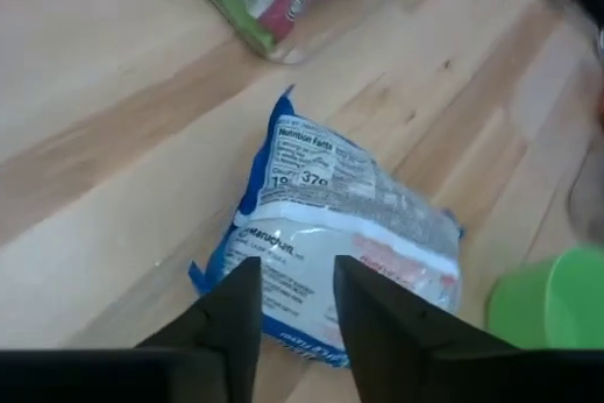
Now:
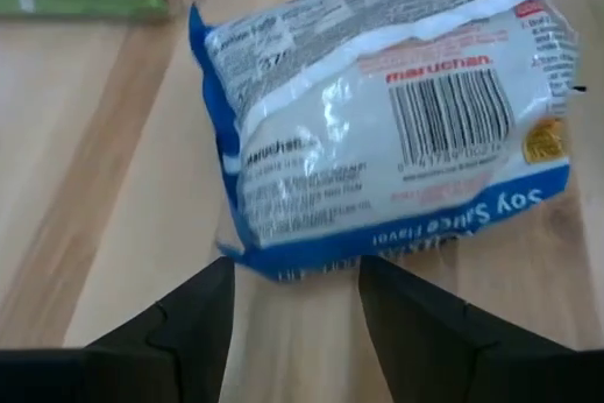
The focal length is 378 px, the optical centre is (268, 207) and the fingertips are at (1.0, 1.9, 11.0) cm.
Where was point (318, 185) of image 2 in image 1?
[281, 283]
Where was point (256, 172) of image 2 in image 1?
[252, 243]
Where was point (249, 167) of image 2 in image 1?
[250, 234]
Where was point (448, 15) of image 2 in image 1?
[415, 248]
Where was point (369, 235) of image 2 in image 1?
[282, 330]
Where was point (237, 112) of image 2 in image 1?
[266, 188]
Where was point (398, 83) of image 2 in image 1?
[365, 263]
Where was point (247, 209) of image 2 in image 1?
[229, 259]
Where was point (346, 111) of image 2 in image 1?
[326, 255]
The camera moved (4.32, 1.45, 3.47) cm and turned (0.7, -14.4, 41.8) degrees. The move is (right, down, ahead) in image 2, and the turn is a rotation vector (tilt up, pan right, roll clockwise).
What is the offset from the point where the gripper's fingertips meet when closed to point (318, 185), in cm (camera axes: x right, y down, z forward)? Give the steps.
Match in image 1: (281, 283)
Lens distortion: small
Corrected for the turn = (281, 283) rotated by (-0.7, 14.4, -41.8) degrees = (424, 228)
Disparity in x = 424 - 318 = 106 px
Pixels from centre = 424 - 268 = 156 px
Depth = (focal length * move right - pixels from centre * move ahead) / disparity = (378 * 4.32 - 156 * 3.47) / 106 = (1632.96 - 541.32) / 106 = 1091.64 / 106 = 10.3 cm
Right of the camera = (x - centre x) * depth / focal length = (318 - 268) * 10.3 / 378 = 1.4 cm
Down from the camera = (y - centre y) * depth / focal length = (185 - 207) * 10.3 / 378 = -0.6 cm
From the fingertips = (right, down, depth) - fingertips = (1.4, -0.6, 10.3) - (1.0, 1.9, 11.0) = (0.4, -2.5, -0.7) cm
Between the fingers? no
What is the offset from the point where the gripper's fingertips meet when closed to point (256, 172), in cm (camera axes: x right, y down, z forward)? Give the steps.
Match in image 1: (252, 243)
Lens distortion: small
Corrected for the turn = (252, 243) rotated by (-0.7, 14.4, -41.8) degrees = (371, 216)
Disparity in x = 371 - 256 = 115 px
Pixels from centre = 371 - 268 = 103 px
Depth = (focal length * move right - pixels from centre * move ahead) / disparity = (378 * 4.32 - 103 * 3.47) / 115 = (1632.96 - 357.41) / 115 = 1275.55 / 115 = 11.1 cm
Right of the camera = (x - centre x) * depth / focal length = (256 - 268) * 11.1 / 378 = -0.4 cm
Down from the camera = (y - centre y) * depth / focal length = (172 - 207) * 11.1 / 378 = -1.0 cm
From the fingertips = (right, down, depth) - fingertips = (-0.4, -1.0, 11.1) - (1.0, 1.9, 11.0) = (-1.4, -2.9, 0.1) cm
Between the fingers? no
